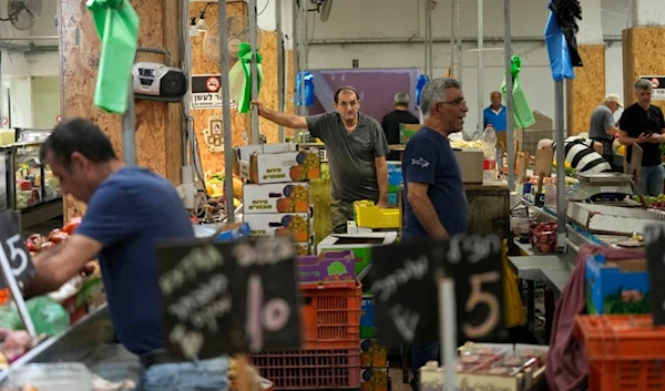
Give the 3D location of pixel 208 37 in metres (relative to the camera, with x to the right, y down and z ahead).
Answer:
(-1.40, -1.80, 10.98)

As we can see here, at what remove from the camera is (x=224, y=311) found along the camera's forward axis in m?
2.72

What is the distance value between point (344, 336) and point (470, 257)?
2409 millimetres

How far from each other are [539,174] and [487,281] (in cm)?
575

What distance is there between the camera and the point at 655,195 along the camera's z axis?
37.9ft

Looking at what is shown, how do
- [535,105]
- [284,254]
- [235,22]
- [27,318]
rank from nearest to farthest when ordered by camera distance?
[284,254] < [27,318] < [235,22] < [535,105]

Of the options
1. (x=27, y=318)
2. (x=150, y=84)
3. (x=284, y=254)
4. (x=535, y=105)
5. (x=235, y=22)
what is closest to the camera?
(x=284, y=254)

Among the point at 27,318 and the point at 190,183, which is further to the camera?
the point at 190,183

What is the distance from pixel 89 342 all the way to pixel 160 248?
1389 millimetres

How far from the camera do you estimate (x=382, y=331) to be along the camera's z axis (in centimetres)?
286

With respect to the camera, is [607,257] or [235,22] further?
[235,22]

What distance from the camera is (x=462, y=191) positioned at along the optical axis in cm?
575

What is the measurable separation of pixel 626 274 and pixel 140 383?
5.98ft

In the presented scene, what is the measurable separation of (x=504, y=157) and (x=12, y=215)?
8.82m

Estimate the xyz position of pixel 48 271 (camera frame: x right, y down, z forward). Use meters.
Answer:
(-0.98, 0.26, 3.34)

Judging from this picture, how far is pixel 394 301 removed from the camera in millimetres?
2869

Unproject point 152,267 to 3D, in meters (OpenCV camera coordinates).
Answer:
(-0.63, 0.25, 3.37)

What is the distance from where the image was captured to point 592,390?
11.5ft

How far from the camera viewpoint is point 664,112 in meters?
15.8

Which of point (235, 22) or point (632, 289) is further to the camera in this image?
point (235, 22)

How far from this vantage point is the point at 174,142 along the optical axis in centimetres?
679

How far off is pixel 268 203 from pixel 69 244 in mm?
3745

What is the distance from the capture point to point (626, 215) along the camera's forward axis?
566 cm
